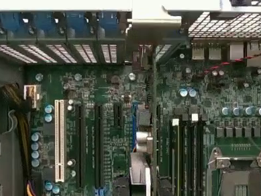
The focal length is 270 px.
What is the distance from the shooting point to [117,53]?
0.746 feet

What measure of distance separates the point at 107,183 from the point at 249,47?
204 mm

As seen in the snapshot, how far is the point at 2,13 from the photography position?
162 millimetres

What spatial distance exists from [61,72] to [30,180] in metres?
0.12

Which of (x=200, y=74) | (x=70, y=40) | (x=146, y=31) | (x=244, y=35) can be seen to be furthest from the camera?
(x=200, y=74)

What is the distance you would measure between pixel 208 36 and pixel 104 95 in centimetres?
12.2

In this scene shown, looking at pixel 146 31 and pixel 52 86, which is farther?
pixel 52 86

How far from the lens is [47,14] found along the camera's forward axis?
0.17m

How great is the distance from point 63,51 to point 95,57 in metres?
0.03

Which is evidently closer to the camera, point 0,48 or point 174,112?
point 0,48

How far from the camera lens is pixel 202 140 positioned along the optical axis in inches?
11.26

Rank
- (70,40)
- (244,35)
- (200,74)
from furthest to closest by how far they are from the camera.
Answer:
(200,74) → (244,35) → (70,40)

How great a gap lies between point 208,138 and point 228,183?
0.06 meters

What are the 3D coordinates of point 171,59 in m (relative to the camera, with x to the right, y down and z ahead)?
(0.045, -0.042, 0.293)

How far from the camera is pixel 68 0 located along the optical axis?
139 mm

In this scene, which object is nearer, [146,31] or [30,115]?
[146,31]

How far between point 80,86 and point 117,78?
0.132ft

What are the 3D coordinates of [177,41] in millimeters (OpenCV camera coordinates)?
(33, -40, 189)

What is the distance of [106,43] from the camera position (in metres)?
0.19

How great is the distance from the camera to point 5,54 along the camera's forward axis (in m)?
0.22

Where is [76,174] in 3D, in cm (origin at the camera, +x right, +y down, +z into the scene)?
(-5.8, 8.2, 28.0)

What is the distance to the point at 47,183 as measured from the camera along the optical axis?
276 mm

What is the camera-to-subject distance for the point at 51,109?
27.7 cm
